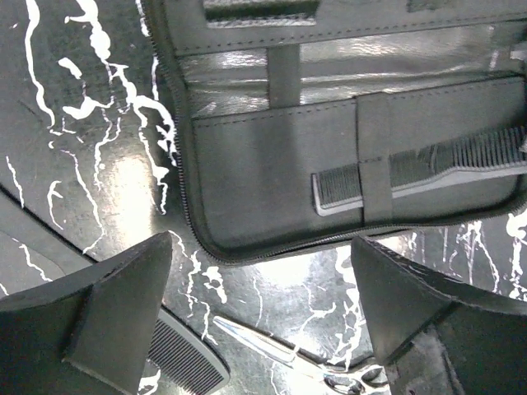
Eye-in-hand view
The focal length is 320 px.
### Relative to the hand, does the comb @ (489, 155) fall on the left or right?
Right

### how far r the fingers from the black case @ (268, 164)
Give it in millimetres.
57mm

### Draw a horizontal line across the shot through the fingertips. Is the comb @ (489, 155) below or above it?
Above

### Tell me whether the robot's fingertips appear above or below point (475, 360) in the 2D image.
Above

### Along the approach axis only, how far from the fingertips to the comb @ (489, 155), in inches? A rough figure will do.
3in

